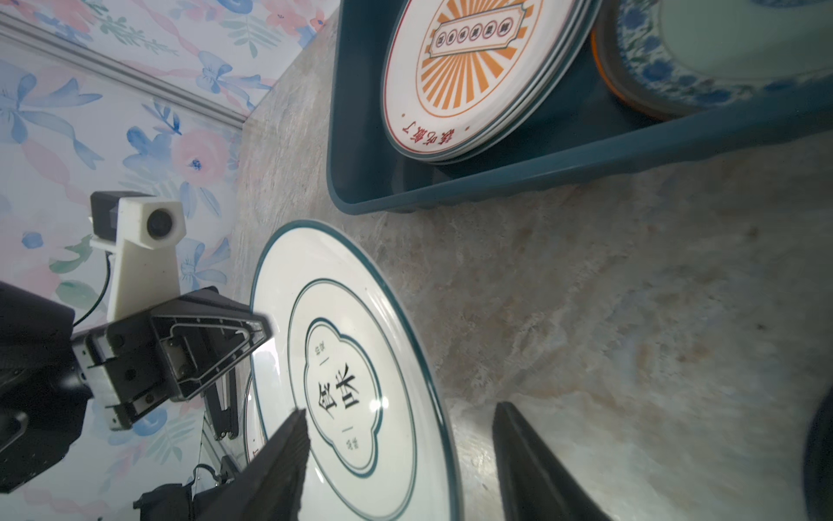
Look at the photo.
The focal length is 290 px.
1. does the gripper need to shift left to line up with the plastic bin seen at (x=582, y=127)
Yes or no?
No
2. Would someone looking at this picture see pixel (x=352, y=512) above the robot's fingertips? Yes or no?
No
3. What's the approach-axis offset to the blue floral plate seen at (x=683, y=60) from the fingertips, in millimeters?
100 millimeters
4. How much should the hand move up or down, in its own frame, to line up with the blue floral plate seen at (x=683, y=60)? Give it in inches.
Up by 4.1 inches
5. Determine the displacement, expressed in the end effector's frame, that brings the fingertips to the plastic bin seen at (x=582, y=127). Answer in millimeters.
Right by 110 millimeters, then up by 76 millimeters, then forward by 130 millimeters
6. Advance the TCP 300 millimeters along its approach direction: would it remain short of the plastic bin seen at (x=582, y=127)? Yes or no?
No
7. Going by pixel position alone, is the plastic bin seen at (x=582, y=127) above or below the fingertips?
Above
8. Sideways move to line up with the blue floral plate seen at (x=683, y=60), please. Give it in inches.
Right by 5.2 inches
